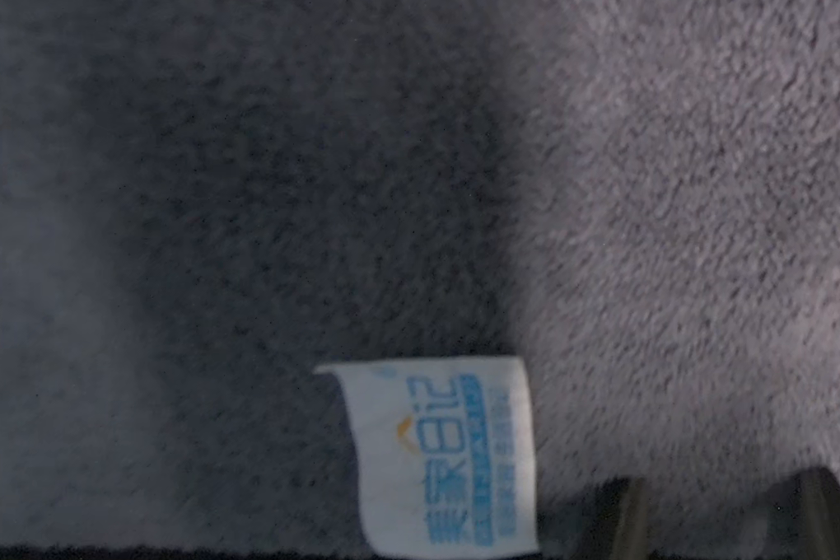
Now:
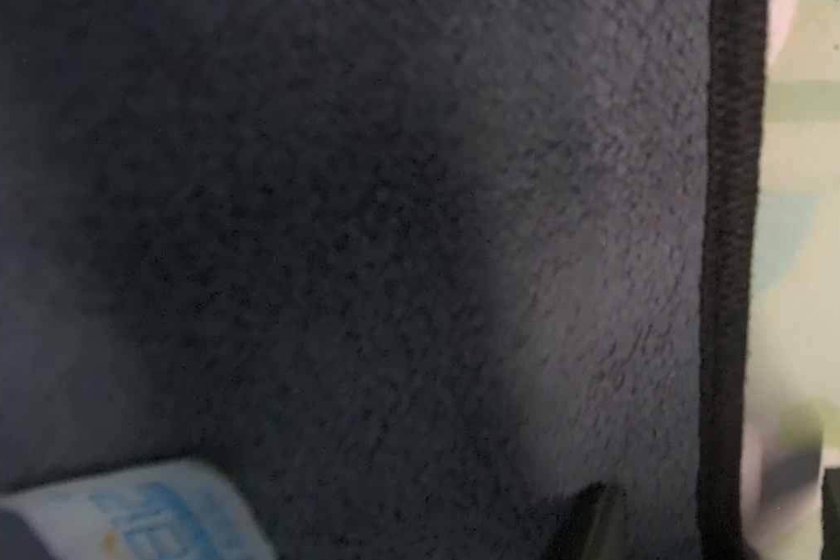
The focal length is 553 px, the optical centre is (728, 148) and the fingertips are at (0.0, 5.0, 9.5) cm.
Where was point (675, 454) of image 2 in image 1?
out of view
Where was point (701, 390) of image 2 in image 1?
out of view
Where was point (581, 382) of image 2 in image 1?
out of view
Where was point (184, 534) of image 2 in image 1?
[467, 432]
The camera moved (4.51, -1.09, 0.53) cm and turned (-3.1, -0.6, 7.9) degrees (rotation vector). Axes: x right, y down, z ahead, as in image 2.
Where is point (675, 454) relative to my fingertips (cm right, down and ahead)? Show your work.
Match in image 1: out of view, so can't triangulate
Depth by eye ≈ 8.8 cm
Right of the camera ≈ -0.8 cm
Down from the camera ≈ 4.6 cm
Offset = (right, down, depth) − fingertips = (-0.8, 4.6, 8.8) − (0.0, 5.0, 9.5) = (-0.8, -0.4, -0.7) cm
Between the fingers? yes
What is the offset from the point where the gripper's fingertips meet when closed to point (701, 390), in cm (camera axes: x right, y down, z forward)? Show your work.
Match in image 1: out of view, so can't triangulate
Depth by eye ≈ 8.4 cm
Right of the camera ≈ -0.4 cm
Down from the camera ≈ 3.5 cm
Offset = (right, down, depth) − fingertips = (-0.4, 3.5, 8.4) − (0.0, 5.0, 9.5) = (-0.4, -1.5, -1.1) cm
Between the fingers? no
